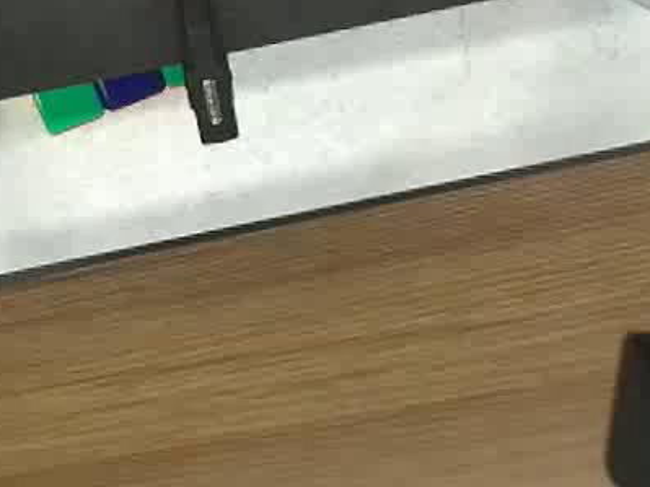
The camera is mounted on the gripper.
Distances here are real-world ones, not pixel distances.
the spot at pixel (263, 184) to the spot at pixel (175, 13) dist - 32.8 inches
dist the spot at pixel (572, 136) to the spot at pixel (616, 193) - 31.4 inches
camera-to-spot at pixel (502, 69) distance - 53.3 inches
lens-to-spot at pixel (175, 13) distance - 21.3 inches
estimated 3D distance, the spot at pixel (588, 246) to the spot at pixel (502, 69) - 30.4 inches
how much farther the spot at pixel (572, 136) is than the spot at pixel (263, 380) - 30.2 inches
